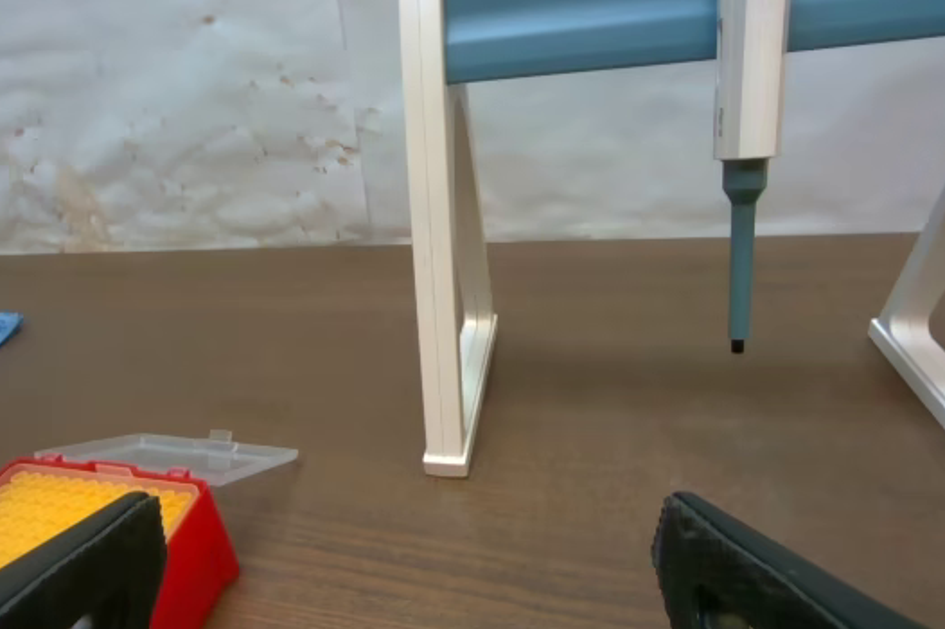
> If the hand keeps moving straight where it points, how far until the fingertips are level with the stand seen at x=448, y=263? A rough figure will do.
About 22 centimetres.
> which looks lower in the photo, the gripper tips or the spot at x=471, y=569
The spot at x=471, y=569.
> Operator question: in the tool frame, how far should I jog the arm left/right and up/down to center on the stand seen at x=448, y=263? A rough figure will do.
2 centimetres to the right, then 5 centimetres down.
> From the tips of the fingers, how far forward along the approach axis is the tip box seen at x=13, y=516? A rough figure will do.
About 12 centimetres.
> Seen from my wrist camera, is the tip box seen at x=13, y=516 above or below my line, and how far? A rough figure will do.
14 centimetres down.
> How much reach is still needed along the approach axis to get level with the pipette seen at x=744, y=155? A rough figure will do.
About 18 centimetres.
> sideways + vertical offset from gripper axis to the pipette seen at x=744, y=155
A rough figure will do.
14 centimetres to the right, then 2 centimetres up.
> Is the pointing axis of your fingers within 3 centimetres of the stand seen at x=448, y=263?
No.
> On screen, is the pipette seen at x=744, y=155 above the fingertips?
Yes.
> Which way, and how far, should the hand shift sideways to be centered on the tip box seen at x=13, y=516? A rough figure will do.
19 centimetres to the left.
